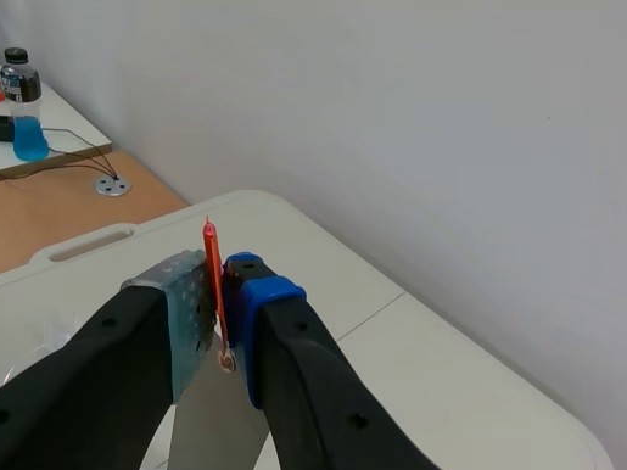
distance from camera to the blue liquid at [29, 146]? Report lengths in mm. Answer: 1010 mm
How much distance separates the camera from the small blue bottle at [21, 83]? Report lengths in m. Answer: 0.904 m
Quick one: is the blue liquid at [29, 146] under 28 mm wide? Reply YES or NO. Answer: NO
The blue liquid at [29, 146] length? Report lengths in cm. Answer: 8.9 cm
